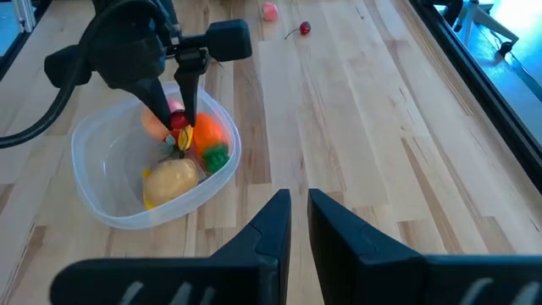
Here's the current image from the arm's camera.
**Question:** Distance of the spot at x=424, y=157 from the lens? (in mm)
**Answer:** Approximately 354 mm.

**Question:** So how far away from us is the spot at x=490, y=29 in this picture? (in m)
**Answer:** Approximately 1.714 m.

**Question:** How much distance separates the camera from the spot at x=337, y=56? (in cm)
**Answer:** Approximately 46.8 cm.

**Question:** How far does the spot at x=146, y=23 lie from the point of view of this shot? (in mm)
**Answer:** Approximately 223 mm.

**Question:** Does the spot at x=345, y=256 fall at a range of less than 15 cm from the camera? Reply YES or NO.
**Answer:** YES.

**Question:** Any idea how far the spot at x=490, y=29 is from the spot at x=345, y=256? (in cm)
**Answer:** Approximately 228.0 cm.

